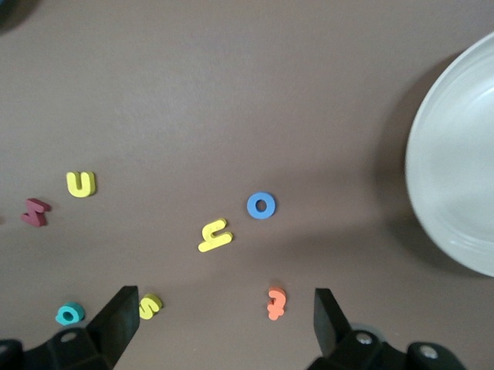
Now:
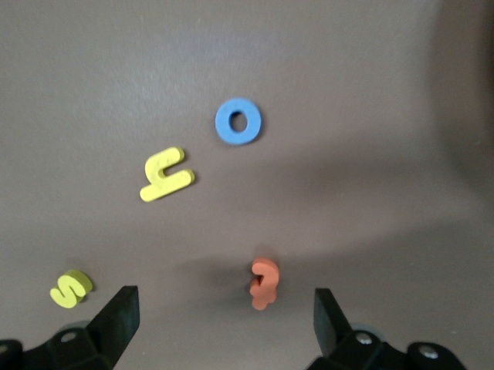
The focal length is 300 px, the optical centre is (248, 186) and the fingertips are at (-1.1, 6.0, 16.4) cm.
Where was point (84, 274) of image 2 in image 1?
[156, 296]
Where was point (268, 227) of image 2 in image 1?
[279, 268]
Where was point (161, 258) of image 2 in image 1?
[209, 287]
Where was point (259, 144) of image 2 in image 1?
[273, 219]
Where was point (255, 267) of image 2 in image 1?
[271, 292]
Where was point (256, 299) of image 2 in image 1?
[271, 313]
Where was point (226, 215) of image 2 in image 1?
[252, 260]
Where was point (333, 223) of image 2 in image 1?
[319, 267]
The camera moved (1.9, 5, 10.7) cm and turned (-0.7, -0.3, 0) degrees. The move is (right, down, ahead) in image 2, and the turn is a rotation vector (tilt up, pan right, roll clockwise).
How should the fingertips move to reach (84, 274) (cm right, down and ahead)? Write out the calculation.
Match in image 1: (156, 296)
Lens distortion: small
With the camera's turn undone = (156, 296) rotated by (0.7, 0.3, 0) degrees = (158, 292)
Disparity in x = 158 − 84 = 74 px
Pixels from centre = 158 − 248 = -90 px
Depth = (focal length × move right − pixels from centre × move ahead) ÷ disparity = (300 × 1.9 − (-90) × 10.7) ÷ 74 = (570 − (-963)) ÷ 74 = 1533 ÷ 74 = 20.7 cm
Right of the camera ≈ -11.5 cm
Down from the camera ≈ 6.1 cm
Offset = (right, down, depth) − fingertips = (-11.5, 6.1, 20.7) − (-1.1, 6.0, 16.4) = (-10.4, 0.1, 4.3) cm
Would closing now pinch that exact spot? no
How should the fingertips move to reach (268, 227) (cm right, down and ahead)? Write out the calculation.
Match in image 1: (279, 268)
Lens distortion: small
With the camera's turn undone = (279, 268) rotated by (0.7, 0.3, 0) degrees = (280, 264)
Disparity in y = 264 − 227 = 37 px
Pixels from centre = 264 − 186 = 78 px
Depth = (focal length × move down − pixels from centre × move ahead) ÷ disparity = (300 × 5 − 78 × 10.7) ÷ 37 = (1500 − 834.6) ÷ 37 = 665.4 ÷ 37 = 18.0 cm
Right of the camera = (x − centre x) × depth ÷ focal length = (268 − 248) × 18.0 ÷ 300 = 1.2 cm
Down from the camera = (y − centre y) × depth ÷ focal length = (227 − 186) × 18.0 ÷ 300 = 2.5 cm
Offset = (right, down, depth) − fingertips = (1.2, 2.5, 18.0) − (-1.1, 6.0, 16.4) = (2.3, -3.5, 1.6) cm
Would closing now pinch that exact spot? no
